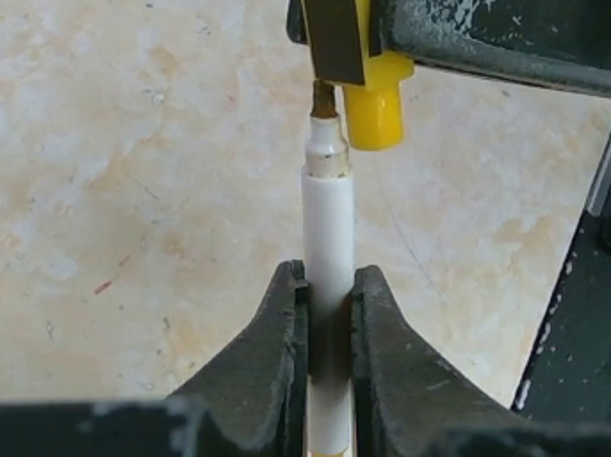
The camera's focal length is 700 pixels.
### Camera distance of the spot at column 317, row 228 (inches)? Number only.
4.7

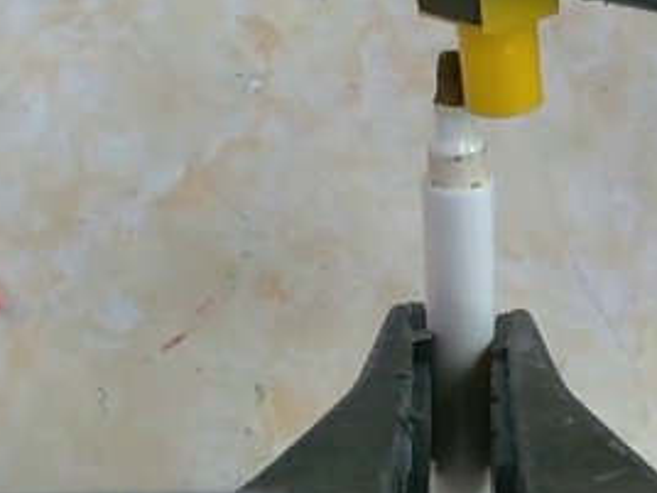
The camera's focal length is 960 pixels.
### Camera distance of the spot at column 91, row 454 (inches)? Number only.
13.2

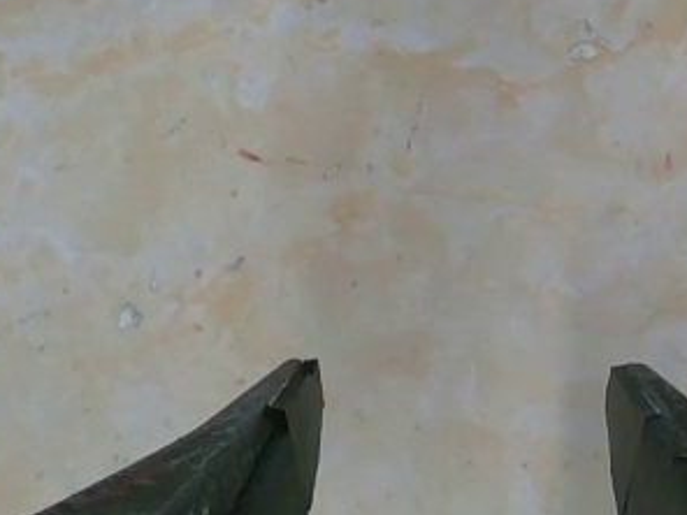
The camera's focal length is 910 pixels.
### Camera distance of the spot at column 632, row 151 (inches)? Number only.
9.8

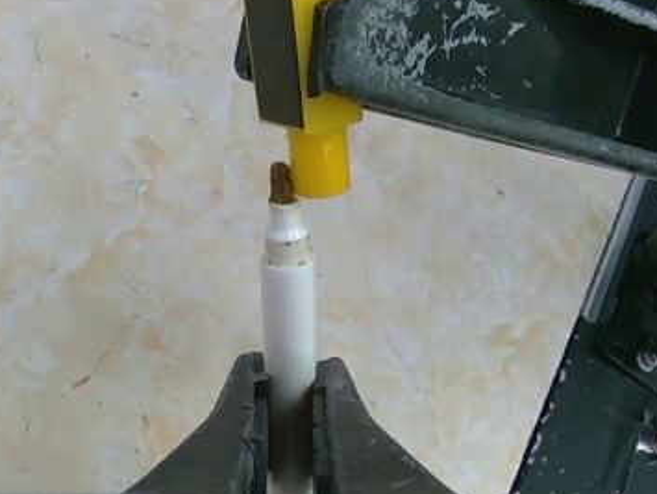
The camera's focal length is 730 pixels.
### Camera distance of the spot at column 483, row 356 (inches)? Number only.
17.1

